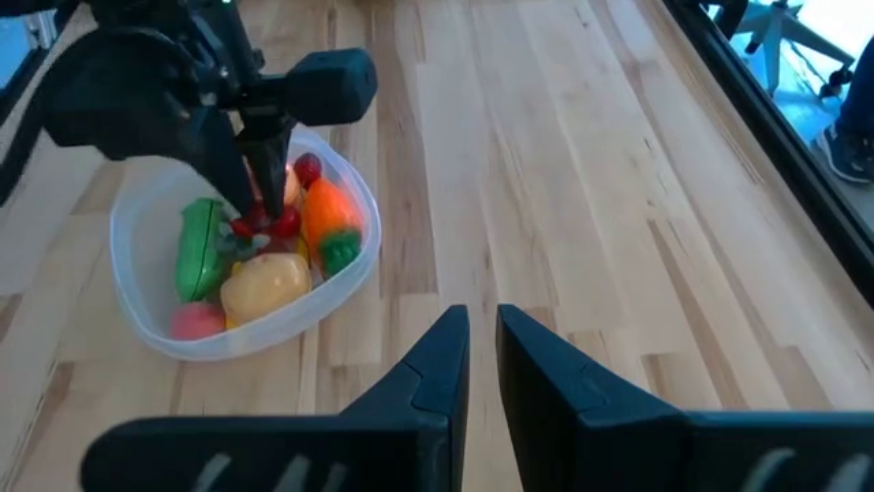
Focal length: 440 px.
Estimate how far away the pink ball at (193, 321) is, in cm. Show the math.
Real span ≈ 3.3 cm
Opposite edges: (172, 321), (224, 321)
Span in pixels = 224 - 172 = 52 px
Depth = focal length * real span / span in pixels = 440 * 3.3 / 52 = 27.9 cm
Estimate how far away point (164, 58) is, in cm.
20.4
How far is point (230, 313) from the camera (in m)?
0.285
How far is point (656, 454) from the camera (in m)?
0.039
